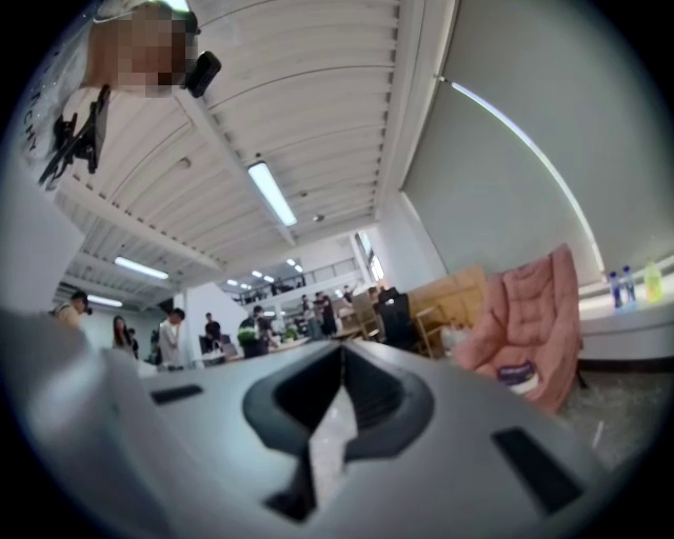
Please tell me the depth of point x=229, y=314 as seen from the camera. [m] Depth: 4.312 m.
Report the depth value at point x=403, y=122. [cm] About 135.0 cm from the camera.
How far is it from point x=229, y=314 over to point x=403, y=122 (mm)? About 6077 mm, straight-line.
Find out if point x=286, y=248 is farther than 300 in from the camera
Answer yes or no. no
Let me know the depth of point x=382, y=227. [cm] Roughly 327.5 cm from the viewpoint.
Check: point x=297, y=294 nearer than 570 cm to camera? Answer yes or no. yes
